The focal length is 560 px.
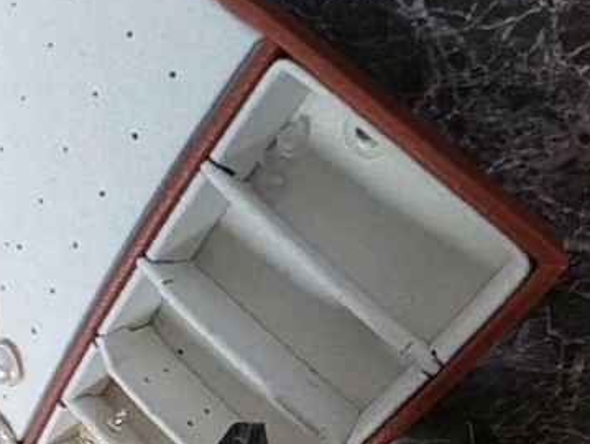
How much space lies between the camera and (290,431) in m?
0.115

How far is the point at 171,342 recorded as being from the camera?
0.407 ft

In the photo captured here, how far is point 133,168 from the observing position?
4.19 inches

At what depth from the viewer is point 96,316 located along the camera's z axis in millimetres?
116

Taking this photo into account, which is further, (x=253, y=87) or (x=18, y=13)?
(x=18, y=13)

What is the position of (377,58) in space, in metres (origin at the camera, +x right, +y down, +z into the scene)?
(0.016, -0.032, 0.107)

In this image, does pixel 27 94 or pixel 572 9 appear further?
pixel 27 94

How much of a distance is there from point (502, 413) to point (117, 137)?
0.314ft

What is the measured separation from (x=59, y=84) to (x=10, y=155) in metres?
0.023

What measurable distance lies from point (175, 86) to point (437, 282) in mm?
59

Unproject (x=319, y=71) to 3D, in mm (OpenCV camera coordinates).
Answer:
(4, -24, 89)

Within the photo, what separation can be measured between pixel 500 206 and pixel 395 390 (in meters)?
0.037

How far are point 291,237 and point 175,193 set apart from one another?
0.024 meters

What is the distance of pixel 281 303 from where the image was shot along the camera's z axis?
0.364ft

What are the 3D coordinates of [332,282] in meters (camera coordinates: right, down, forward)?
(0.006, 0.010, 0.095)

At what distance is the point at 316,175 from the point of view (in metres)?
0.104

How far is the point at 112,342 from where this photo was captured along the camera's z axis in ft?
0.384

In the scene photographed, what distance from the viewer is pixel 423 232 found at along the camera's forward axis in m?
0.098

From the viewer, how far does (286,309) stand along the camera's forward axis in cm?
11.1

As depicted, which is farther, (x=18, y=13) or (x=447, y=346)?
(x=18, y=13)
